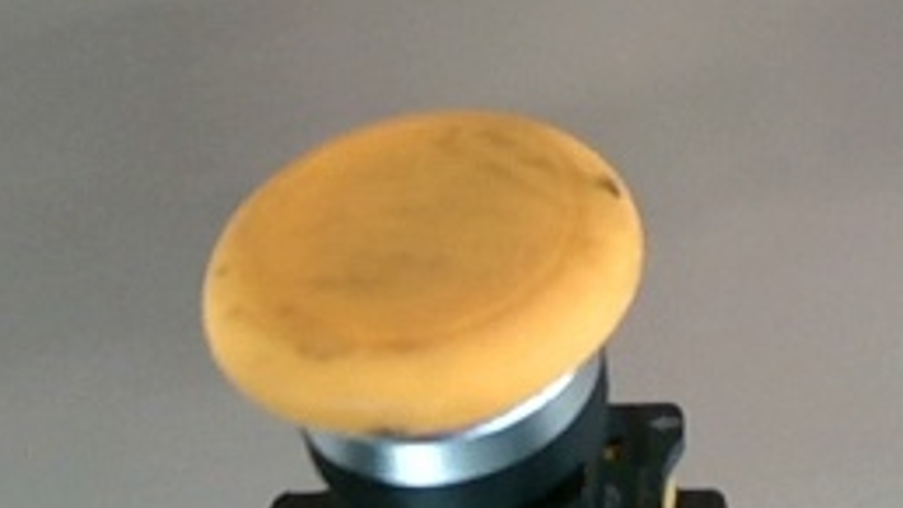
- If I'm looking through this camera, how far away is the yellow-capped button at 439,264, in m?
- It's 0.115 meters away.
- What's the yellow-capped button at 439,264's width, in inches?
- Probably around 1.5 inches.
